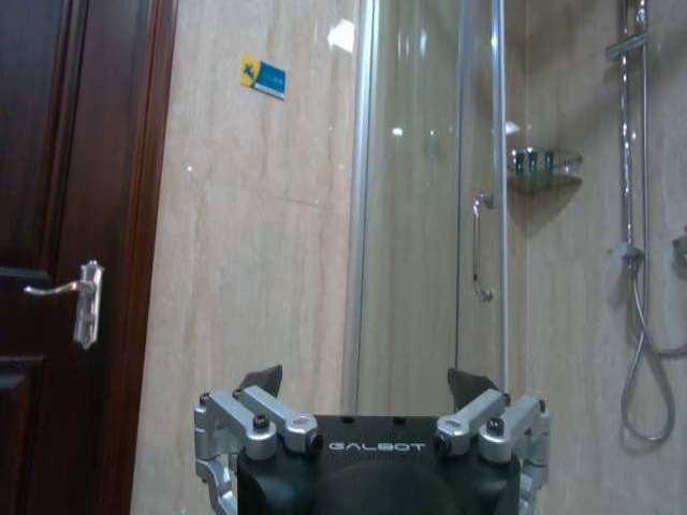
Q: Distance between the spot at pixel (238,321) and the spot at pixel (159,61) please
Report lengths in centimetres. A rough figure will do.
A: 50cm.
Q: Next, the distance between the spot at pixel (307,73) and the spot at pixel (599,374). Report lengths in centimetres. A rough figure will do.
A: 125cm.
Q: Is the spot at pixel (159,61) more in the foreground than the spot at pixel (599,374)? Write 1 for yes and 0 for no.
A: 1
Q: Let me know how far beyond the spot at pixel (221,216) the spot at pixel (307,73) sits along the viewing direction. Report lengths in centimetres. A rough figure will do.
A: 14cm.
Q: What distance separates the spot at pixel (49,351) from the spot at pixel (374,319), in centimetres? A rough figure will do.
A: 77cm.
